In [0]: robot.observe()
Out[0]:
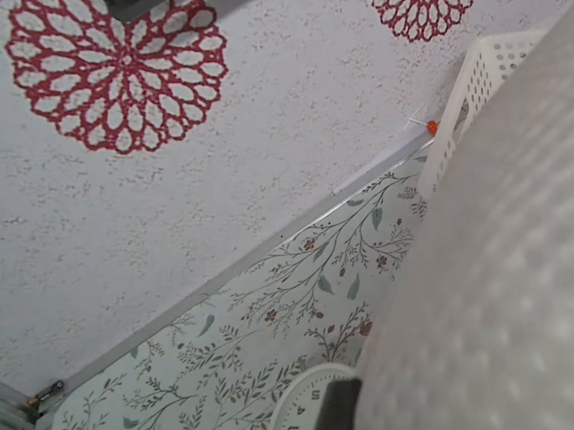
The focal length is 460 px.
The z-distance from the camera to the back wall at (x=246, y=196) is 25.8 inches.
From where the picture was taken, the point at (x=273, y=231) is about 26.4 inches away.
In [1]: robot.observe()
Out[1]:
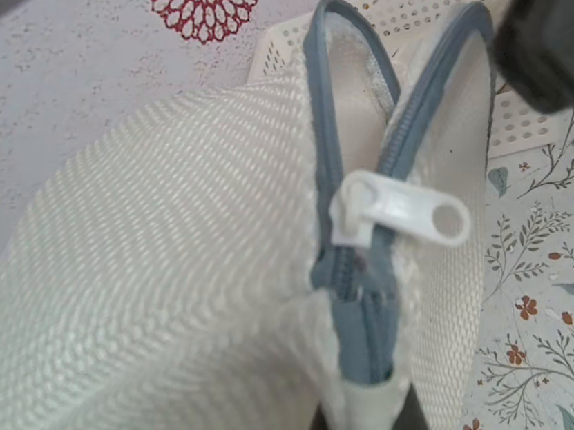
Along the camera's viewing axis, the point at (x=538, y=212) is 15.0 inches out.
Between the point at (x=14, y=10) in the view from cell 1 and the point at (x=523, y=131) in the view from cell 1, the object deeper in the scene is the point at (x=14, y=10) in the view from cell 1.
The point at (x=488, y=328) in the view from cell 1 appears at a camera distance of 14.0 inches.
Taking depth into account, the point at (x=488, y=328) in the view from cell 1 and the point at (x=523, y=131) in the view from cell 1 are 7.0 inches apart.
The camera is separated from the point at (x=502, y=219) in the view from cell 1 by 15.6 inches.
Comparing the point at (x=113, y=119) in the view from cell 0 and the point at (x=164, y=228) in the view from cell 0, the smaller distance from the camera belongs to the point at (x=113, y=119) in the view from cell 0.
